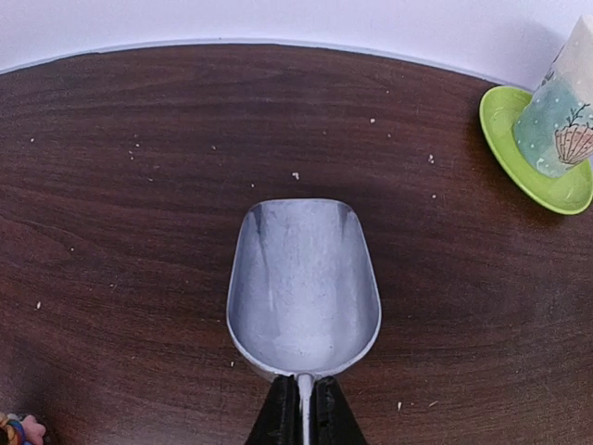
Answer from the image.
Please determine how far apart the surface at (165, 85) and the green saucer near (510, 139) are. Use a full sentence.
The estimated distance from the green saucer near (510, 139) to the surface at (165, 85) is 13.3 inches.
Between the green saucer near (510, 139) and the mug near (556, 121), what's closest to the camera? Use a full sentence.
Comparing the green saucer near (510, 139) and the mug near (556, 121), the smaller distance from the camera belongs to the mug.
Pick the nearer of the surface at (518, 359) and the surface at (366, 131). Use a full sentence.
In this photo, of the surface at (518, 359) and the surface at (366, 131), the one closer to the camera is the surface at (518, 359).
